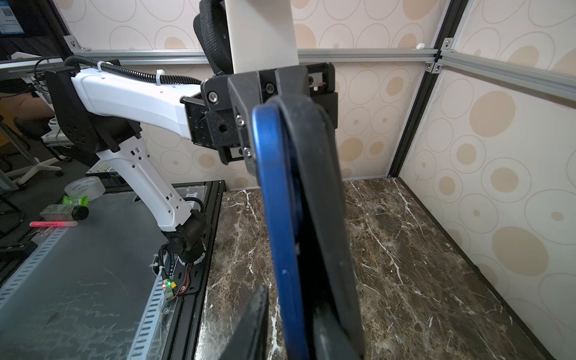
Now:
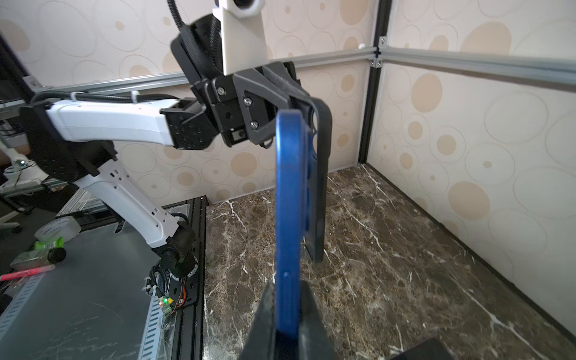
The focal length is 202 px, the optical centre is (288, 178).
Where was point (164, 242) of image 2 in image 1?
[173, 229]
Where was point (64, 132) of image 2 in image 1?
[87, 103]
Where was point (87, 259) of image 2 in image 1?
[106, 223]
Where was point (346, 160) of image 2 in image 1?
[375, 170]
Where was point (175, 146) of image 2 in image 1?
[192, 140]
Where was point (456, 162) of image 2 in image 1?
[513, 203]
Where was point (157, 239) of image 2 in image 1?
[167, 224]
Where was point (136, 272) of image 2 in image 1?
[147, 246]
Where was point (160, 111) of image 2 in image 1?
[181, 99]
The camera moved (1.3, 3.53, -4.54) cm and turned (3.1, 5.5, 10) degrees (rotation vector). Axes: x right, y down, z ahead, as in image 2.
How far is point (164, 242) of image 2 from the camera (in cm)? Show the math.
Same point in image 1: (173, 229)
Lens distortion: small
With the camera's turn undone = (173, 229) rotated by (-3.1, -5.5, -10) degrees = (156, 267)
Shift in y = 267 - 242 = 25 px
Pixels from centre = 267 - 178 = 89 px
Depth = (focal length × move down - pixels from centre × move ahead) / shift = (202 × 3.53 - 89 × (-4.54)) / 25 = (713.06 - (-404.06)) / 25 = 1117.12 / 25 = 44.7 cm
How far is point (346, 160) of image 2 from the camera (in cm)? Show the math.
Same point in image 1: (375, 170)
Lens distortion: small
With the camera's turn undone = (375, 170) rotated by (-3.1, -5.5, -10) degrees = (351, 168)
Shift in y = 168 - 160 = 8 px, too small to triangulate
Depth ≈ 96.5 cm
